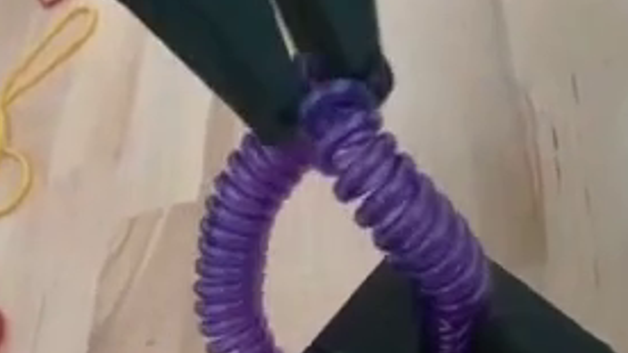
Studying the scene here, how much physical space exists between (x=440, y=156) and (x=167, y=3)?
0.19 m

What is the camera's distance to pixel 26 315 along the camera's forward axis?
0.33 m

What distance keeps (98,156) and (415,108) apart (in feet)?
0.53

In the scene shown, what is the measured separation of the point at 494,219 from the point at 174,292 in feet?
0.43

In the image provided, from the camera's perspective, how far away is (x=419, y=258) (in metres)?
0.09

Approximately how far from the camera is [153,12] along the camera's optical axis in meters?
0.10

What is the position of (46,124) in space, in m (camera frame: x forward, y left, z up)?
(0.393, 0.137, 0.027)

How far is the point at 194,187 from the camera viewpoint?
0.32 metres

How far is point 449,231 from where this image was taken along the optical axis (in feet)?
0.29

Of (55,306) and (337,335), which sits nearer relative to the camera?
(337,335)

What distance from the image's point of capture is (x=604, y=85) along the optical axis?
254 mm

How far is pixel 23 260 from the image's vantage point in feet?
1.14

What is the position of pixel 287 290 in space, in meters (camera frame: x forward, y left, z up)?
(0.273, 0.009, -0.042)

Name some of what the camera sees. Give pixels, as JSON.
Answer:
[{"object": "purple coil ring", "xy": [337, 237]}]

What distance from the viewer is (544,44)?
0.28 meters

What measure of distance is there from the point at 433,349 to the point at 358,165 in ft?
0.08

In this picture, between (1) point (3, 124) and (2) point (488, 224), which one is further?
(1) point (3, 124)

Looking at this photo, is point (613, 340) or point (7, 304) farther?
point (7, 304)
